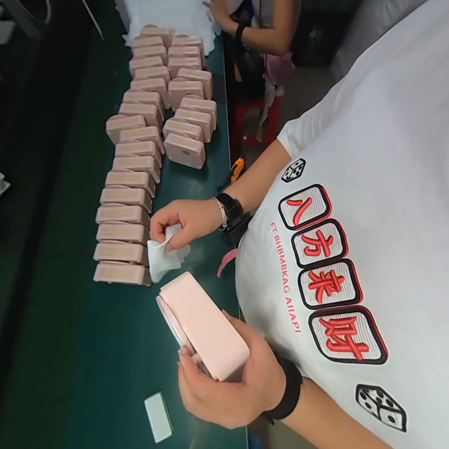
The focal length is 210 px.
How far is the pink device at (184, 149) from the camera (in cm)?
70.4
